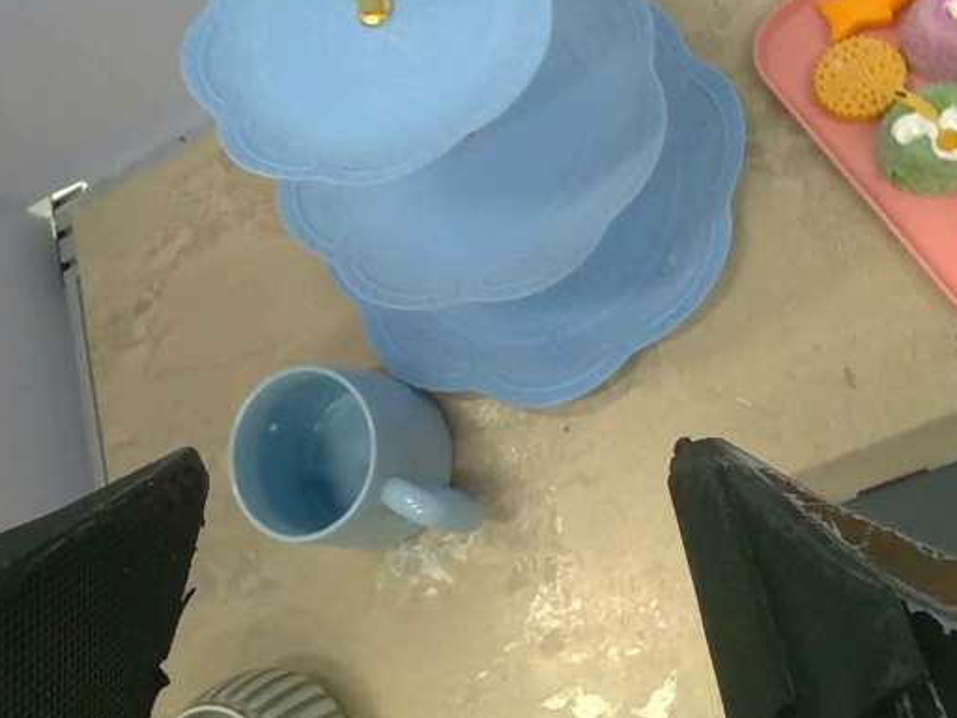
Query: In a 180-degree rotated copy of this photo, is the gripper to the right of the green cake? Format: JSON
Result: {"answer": "yes"}
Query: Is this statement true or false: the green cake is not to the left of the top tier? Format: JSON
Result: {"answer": "true"}
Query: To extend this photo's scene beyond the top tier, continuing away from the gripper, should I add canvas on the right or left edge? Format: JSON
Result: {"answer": "left"}
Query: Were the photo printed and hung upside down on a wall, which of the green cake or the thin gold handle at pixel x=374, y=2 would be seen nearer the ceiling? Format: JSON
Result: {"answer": "the green cake"}
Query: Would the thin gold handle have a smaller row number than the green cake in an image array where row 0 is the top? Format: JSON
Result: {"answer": "yes"}
